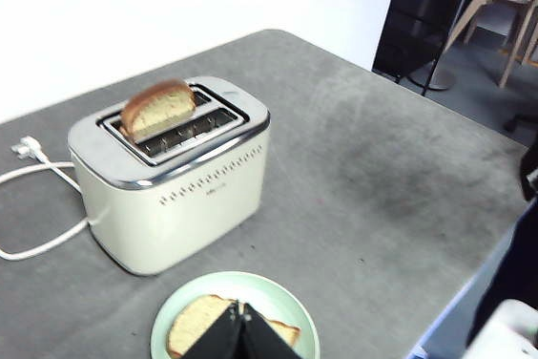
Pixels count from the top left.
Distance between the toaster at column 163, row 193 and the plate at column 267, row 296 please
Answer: 0.203m
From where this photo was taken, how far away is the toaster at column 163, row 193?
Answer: 0.489m
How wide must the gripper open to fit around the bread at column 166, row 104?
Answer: 0.053m
